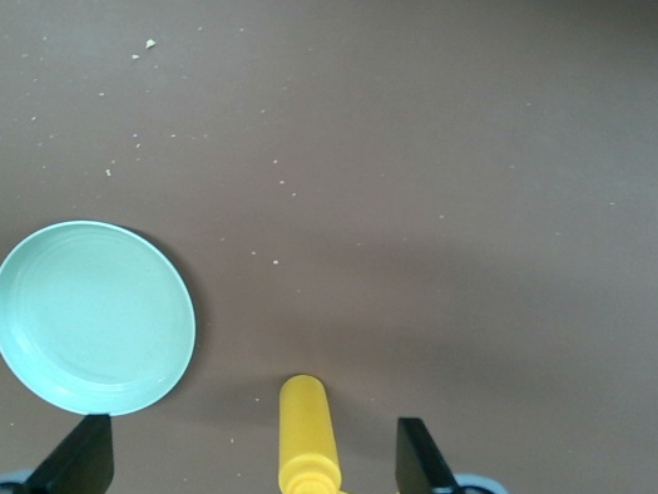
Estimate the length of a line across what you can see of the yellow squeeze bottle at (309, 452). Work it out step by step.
Physical size ≈ 4.5 cm
Edges: (280, 452), (336, 452)
Size in pixels = 336 - 280 = 56 px
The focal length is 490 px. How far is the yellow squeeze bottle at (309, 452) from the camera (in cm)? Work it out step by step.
Distance = focal length * physical size / size in pixels = 490 * 4.5 / 56 = 39.4 cm
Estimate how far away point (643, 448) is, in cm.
50.8
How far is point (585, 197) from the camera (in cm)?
45.2
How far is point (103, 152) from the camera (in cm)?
45.2
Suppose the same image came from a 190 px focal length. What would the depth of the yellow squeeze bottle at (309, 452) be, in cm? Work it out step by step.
Distance = focal length * physical size / size in pixels = 190 * 4.5 / 56 = 15.3 cm
